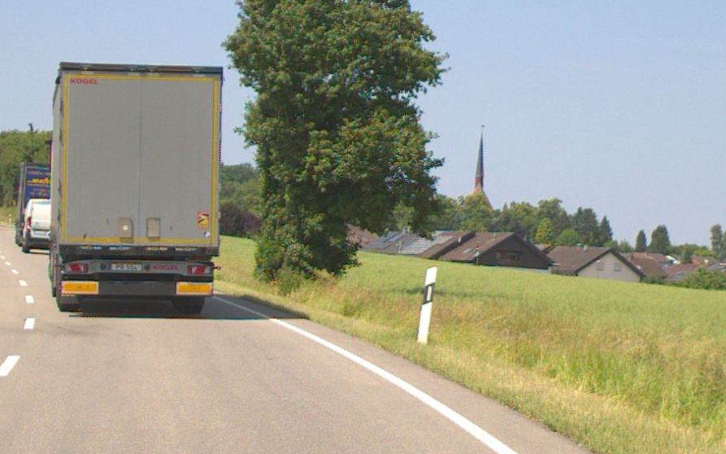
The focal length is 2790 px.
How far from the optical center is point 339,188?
3056 inches

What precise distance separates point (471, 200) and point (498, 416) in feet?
188

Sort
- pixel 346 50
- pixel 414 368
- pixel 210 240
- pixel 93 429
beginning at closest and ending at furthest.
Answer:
1. pixel 93 429
2. pixel 414 368
3. pixel 210 240
4. pixel 346 50

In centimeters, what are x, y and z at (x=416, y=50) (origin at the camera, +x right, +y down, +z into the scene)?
(152, -494, 7881)

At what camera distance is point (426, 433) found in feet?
66.2

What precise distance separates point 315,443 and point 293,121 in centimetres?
5986

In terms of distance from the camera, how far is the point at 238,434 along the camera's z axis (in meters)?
19.9

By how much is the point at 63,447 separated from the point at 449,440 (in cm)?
282

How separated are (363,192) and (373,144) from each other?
1.53 metres

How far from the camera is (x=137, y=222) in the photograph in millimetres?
42957

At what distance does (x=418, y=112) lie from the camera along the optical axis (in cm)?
7845

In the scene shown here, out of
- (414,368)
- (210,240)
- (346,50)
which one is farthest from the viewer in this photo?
(346,50)

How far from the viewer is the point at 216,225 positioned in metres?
43.1

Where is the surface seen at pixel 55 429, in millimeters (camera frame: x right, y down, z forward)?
(-2254, 1475, 20430)

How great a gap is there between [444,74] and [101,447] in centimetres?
5996

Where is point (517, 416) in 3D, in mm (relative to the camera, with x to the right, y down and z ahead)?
(1226, 1498, 22106)

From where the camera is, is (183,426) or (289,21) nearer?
(183,426)

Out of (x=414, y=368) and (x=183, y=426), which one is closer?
(x=183, y=426)

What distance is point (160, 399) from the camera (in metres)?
23.8

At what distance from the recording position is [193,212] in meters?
43.0

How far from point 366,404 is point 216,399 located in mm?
1320

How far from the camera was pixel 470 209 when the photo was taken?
79.6m

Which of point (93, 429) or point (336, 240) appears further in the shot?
point (336, 240)
